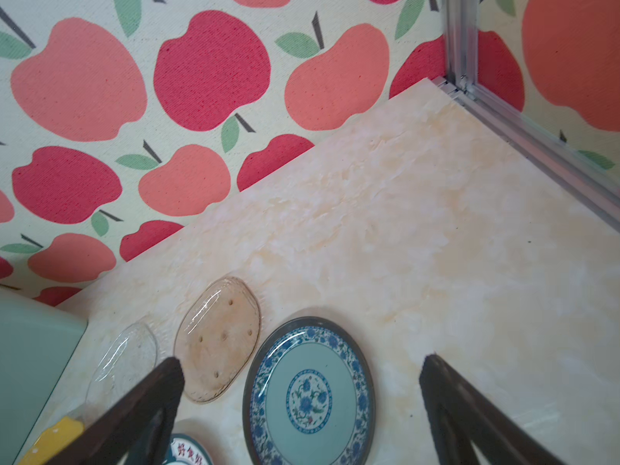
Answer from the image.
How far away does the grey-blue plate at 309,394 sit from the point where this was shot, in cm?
Its depth is about 28.8 centimeters.
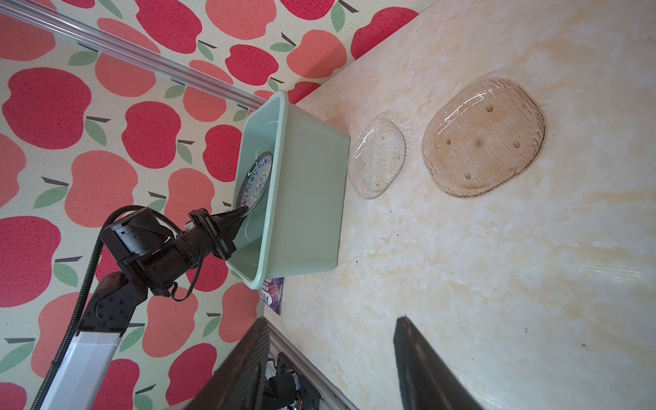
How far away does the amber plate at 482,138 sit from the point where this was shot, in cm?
Its depth is about 32.7 centimeters.
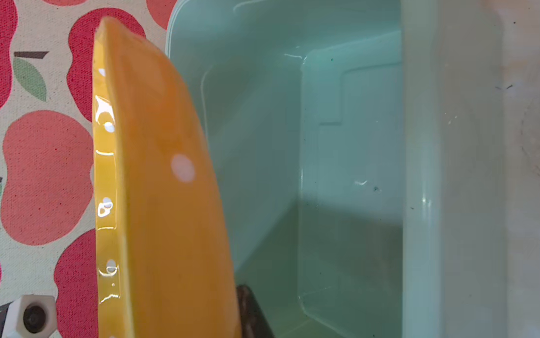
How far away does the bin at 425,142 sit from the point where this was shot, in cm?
Its depth is about 15.6 centimeters.
